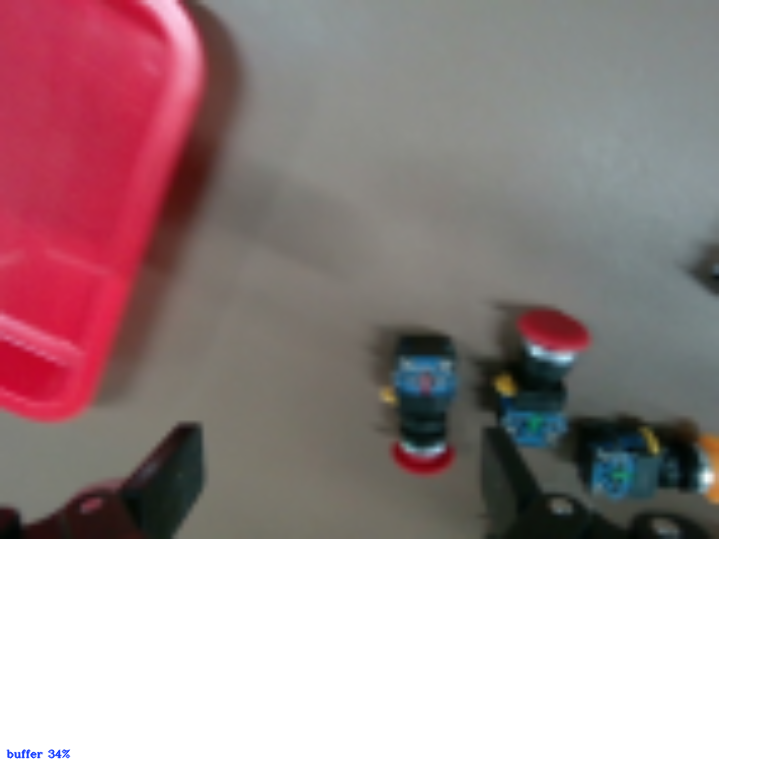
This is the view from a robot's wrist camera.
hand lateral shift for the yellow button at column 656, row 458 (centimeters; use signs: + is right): 18
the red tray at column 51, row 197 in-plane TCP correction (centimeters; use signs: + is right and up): [-18, 10]
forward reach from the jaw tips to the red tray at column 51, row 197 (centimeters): 12
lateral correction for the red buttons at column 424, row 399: right
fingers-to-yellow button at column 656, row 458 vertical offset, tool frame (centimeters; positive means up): -6
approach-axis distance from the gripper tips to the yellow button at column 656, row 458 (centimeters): 11
